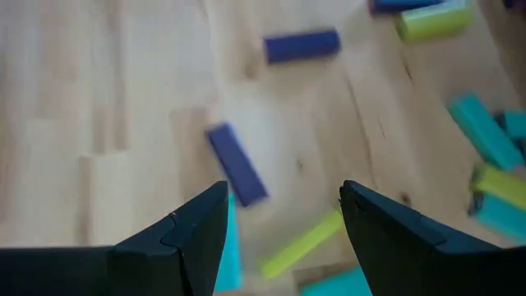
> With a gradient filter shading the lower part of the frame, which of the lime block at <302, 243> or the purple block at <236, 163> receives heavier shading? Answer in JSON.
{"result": "the lime block"}
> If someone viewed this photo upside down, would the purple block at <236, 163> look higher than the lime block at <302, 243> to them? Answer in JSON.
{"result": "no"}
